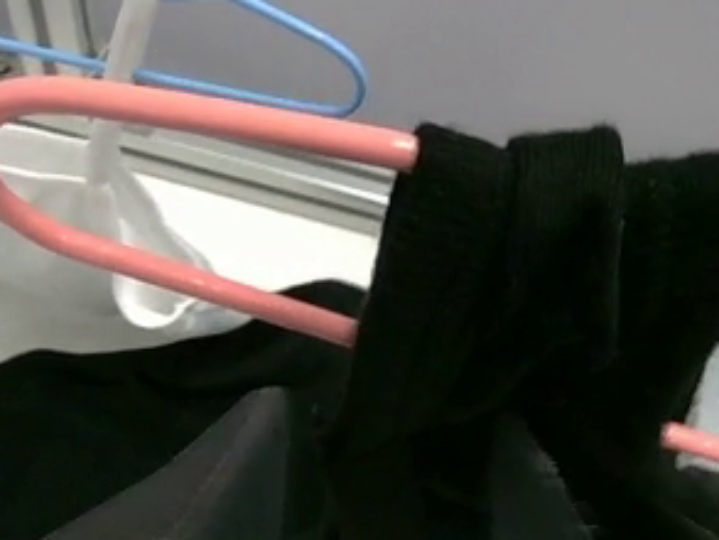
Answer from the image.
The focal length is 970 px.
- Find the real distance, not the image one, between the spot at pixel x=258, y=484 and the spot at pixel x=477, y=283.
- Around 37 millimetres.
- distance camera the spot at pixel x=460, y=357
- Around 132 millimetres.
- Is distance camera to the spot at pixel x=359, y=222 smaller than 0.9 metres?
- Yes.
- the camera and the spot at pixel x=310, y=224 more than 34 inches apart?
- No.
